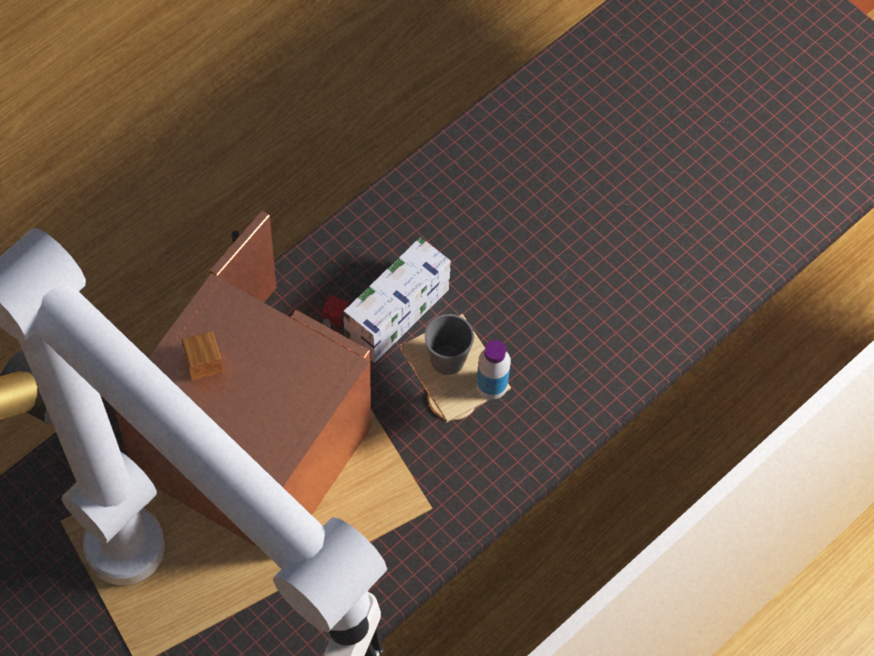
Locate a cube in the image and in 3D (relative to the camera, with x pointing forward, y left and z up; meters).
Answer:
(335, 311), at (3.197, 0.153, 0.025)

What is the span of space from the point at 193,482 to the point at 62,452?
0.805 metres

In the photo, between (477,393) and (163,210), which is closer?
(477,393)

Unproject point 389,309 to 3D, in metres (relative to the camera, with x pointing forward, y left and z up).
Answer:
(3.132, 0.070, 0.028)

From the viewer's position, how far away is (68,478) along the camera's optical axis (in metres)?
3.099

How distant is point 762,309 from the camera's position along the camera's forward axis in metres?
4.073

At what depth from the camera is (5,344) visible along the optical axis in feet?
13.136

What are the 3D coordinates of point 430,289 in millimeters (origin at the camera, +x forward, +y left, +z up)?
(3181, 10, 58)

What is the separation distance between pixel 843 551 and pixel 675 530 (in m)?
1.186

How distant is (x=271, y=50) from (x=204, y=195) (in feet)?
1.189

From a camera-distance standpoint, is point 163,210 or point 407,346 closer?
point 407,346

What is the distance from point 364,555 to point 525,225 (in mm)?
1069

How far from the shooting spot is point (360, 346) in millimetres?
2951

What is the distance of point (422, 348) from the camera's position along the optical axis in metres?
3.085

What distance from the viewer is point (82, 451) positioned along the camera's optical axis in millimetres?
2678

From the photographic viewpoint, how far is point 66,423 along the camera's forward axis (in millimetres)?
2612

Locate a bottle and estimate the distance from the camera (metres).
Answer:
[492, 370], 2.974 metres

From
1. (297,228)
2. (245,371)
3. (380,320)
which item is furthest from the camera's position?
(297,228)

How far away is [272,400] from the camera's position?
2911 mm
